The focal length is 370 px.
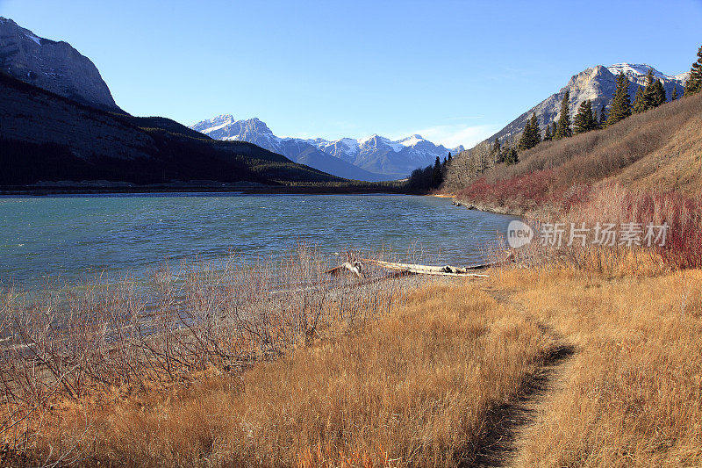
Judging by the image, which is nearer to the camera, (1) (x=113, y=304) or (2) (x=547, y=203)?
(1) (x=113, y=304)

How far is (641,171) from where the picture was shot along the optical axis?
35.4 meters

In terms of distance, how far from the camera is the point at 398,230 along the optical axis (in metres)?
34.8

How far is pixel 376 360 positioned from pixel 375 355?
0.71ft

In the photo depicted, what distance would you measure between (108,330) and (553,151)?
67896mm

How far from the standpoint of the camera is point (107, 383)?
6.64 meters

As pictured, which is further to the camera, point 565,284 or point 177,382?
point 565,284

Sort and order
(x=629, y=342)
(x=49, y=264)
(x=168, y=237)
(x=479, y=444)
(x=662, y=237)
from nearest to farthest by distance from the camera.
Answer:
(x=479, y=444) → (x=629, y=342) → (x=662, y=237) → (x=49, y=264) → (x=168, y=237)

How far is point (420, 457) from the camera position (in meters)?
3.77

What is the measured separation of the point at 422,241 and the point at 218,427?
23.4 metres

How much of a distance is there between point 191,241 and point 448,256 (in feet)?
59.4

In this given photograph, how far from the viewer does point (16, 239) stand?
26469mm

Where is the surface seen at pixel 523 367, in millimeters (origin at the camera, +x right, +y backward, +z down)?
(2712, -5836, 2098)

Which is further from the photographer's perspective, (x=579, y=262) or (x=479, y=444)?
(x=579, y=262)

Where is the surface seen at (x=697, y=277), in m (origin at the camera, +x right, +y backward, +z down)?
(8.76, -9.39, 1.09)

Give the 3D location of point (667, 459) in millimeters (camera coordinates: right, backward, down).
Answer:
(3168, -3717, 2259)

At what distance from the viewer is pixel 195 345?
24.1ft

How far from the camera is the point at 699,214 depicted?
1221cm

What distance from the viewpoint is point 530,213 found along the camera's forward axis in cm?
4375

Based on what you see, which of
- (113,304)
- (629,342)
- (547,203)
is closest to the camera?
(629,342)

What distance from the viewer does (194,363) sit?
709 centimetres

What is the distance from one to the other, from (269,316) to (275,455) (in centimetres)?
459

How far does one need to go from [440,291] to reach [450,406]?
727 cm
